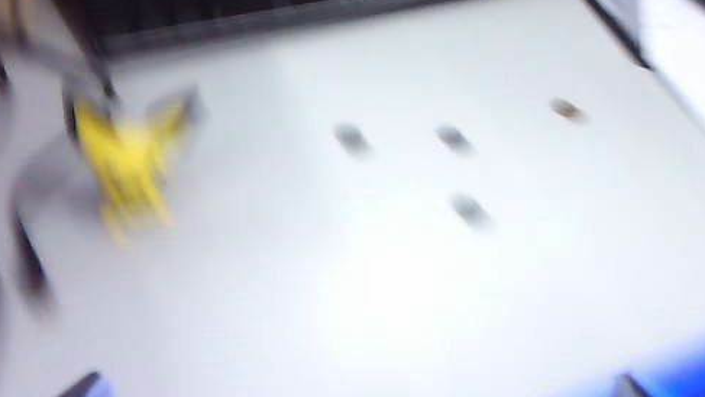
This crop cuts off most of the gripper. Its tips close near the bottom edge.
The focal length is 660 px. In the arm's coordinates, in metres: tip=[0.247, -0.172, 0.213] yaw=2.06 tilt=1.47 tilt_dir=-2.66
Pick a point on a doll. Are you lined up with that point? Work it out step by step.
Doll: pixel (128, 160)
Going straight down, the gripper lands: below the picture
Offset right in the picture ≈ -0.120 m
Offset up in the picture ≈ 0.195 m
Picture right, in the arm's axes = (cos(yaw), sin(yaw)) = (cos(2.06), sin(2.06)) = (-0.470, 0.883)
Picture up, in the arm's axes = (-sin(yaw), cos(yaw)) = (-0.883, -0.470)
Move = offset right × picture right + offset up × picture up = -0.120 × (-0.470, 0.883) + 0.195 × (-0.883, -0.470) = (-0.116, -0.198) m
New position = tip + move = (0.247, -0.172) + (-0.116, -0.198) = (0.131, -0.370) m
Length of the move = √((-0.116)² + (-0.198)²) = 0.229 m
Lined up (within 0.02 m)? 0.229 ≥ 0.02, so no
